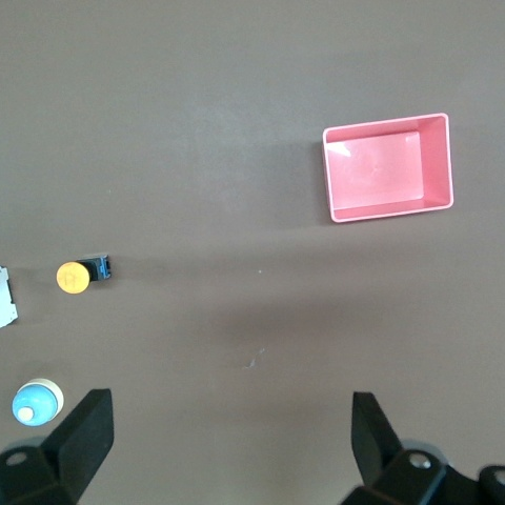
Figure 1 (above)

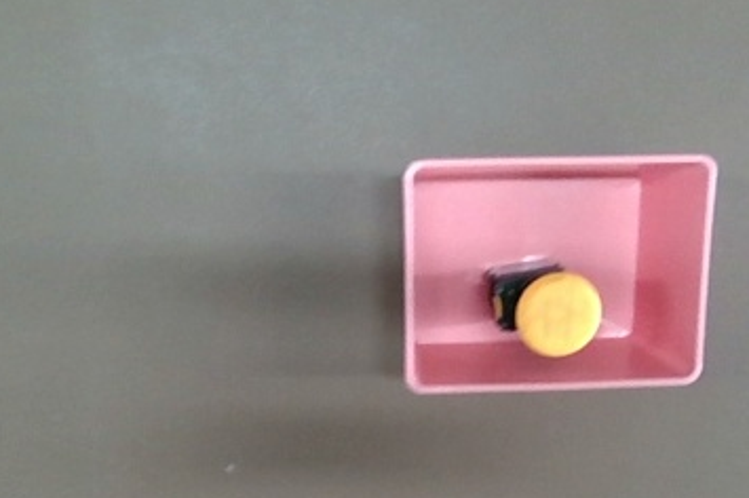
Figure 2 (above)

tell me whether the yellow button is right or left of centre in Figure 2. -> right
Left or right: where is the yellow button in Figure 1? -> left
